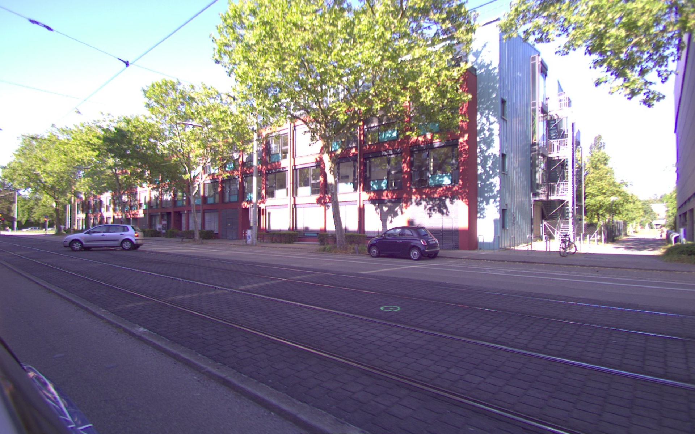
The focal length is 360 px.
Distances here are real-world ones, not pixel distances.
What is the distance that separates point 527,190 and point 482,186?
5.95 m

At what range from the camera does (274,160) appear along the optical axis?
3224 centimetres

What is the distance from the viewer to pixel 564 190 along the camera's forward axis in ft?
97.8

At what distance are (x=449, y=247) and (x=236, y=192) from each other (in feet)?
74.9

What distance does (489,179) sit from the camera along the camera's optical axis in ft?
68.5

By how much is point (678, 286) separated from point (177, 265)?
14.7m

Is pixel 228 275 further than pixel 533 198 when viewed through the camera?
No

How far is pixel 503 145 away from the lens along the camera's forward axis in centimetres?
2130

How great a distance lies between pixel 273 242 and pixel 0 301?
72.9ft

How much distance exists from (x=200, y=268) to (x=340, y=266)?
4863 mm

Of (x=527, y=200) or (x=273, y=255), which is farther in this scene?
(x=527, y=200)

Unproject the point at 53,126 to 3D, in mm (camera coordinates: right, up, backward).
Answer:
(-40637, 12188, -50738)

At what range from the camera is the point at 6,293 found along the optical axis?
26.6ft

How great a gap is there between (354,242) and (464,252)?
708 centimetres

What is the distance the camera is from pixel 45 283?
903cm

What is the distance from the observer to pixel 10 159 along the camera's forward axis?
198 feet

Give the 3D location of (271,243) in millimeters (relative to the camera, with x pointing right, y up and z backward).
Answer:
(-5742, -2199, -29334)

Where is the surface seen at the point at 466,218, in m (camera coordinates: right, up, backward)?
(6.97, -0.15, -20.32)

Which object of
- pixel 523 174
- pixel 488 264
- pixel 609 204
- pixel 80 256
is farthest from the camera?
pixel 609 204

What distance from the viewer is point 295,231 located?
30.0 meters

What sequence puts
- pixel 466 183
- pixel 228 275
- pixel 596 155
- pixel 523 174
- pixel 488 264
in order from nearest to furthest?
pixel 228 275
pixel 488 264
pixel 466 183
pixel 523 174
pixel 596 155

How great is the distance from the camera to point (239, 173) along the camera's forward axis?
3541cm

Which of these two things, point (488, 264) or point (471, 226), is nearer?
point (488, 264)
